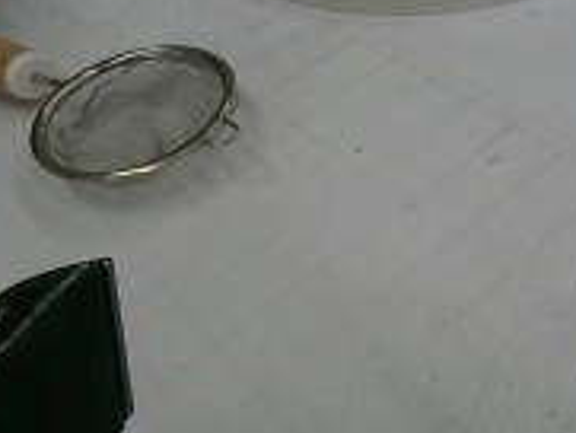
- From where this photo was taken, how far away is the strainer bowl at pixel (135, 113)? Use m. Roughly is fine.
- 0.26 metres
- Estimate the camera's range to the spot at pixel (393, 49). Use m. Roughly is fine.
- 0.26 metres
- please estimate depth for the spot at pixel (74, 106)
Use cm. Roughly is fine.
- 27 centimetres
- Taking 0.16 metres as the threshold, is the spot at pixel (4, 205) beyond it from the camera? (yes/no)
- yes
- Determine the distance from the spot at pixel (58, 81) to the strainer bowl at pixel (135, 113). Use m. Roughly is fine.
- 0.04 metres
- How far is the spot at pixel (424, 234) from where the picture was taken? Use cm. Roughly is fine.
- 20 centimetres
